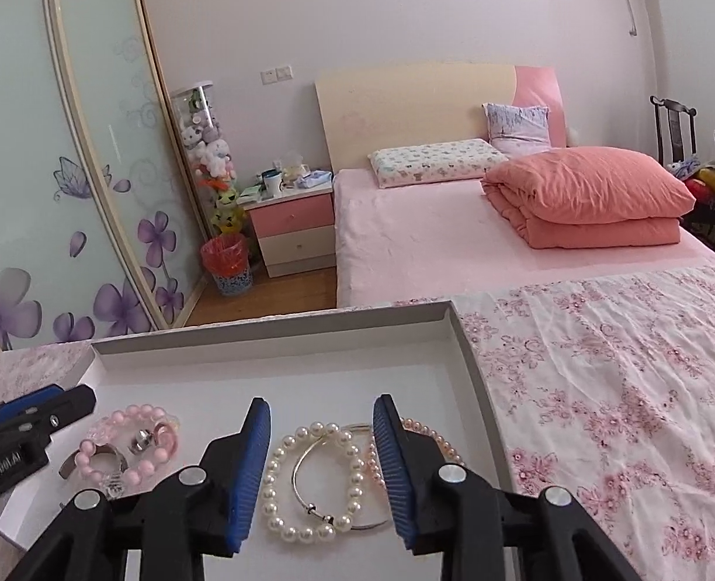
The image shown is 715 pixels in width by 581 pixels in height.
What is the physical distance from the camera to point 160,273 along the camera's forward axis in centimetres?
159.4

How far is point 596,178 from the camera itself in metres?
0.878

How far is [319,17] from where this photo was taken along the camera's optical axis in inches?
62.84

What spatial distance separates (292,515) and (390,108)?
2.027m

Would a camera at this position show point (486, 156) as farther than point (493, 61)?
No

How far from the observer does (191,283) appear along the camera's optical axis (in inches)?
74.88

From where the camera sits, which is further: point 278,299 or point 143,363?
point 278,299

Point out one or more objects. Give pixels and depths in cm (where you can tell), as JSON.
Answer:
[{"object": "thin metal bangle", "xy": [303, 492]}, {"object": "floral tablecloth", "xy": [645, 404]}, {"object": "white pearl bracelet", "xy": [274, 474]}, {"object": "peach pearl bracelet", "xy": [431, 433]}, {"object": "pink bead bracelet", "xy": [131, 419]}, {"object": "shallow white tray", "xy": [277, 325], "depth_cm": 26.5}]

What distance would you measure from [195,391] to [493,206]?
4.243 feet

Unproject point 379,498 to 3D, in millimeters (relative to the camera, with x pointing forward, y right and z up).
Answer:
(164, 14, -107)

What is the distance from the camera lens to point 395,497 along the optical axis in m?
0.079

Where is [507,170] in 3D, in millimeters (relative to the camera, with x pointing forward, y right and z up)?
(1110, 515, 412)

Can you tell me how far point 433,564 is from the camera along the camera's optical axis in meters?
0.128

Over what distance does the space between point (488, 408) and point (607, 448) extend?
88 millimetres

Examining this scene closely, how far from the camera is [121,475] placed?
0.173 metres

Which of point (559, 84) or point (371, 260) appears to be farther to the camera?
point (559, 84)

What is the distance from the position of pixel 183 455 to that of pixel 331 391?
111 millimetres

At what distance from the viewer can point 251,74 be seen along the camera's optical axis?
174.1 centimetres
